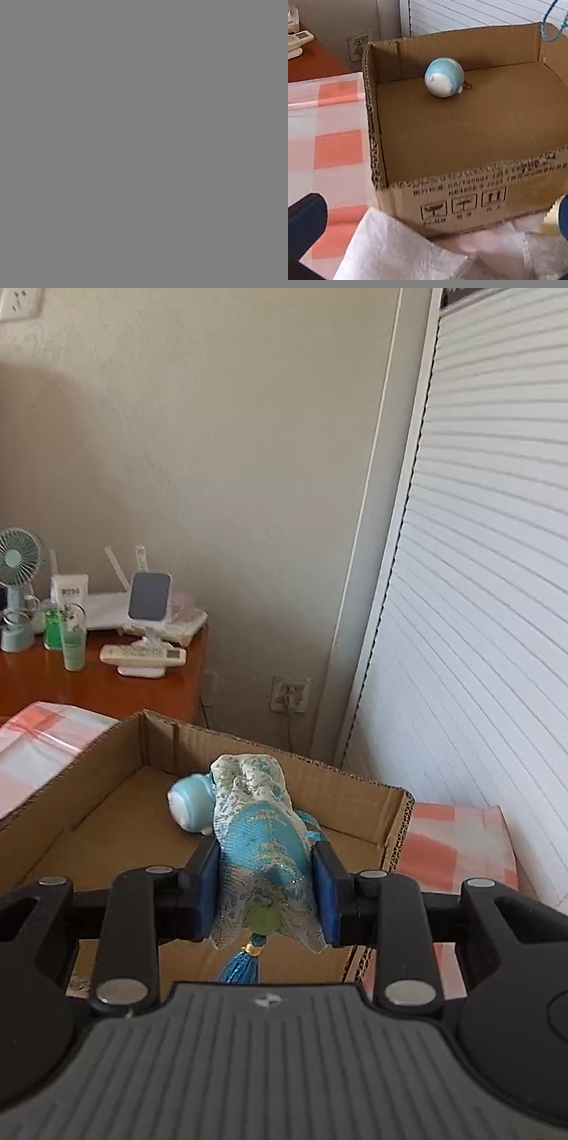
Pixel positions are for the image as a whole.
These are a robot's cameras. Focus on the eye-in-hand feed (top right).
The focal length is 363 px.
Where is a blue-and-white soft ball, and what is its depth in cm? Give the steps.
Location: (443, 76)
Opposite edges: (444, 57), (444, 98)
Span in the image = 98 - 57 = 41 px
True span ~ 4.7 cm
Depth = focal length * true span / span in the image = 363 * 4.7 / 41 = 41.6 cm
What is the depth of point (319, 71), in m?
0.63
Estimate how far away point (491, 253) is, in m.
0.28
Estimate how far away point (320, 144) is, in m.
0.39
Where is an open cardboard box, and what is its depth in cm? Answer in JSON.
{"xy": [515, 174], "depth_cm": 26.6}
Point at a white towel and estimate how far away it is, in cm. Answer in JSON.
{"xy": [394, 251], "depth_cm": 25.3}
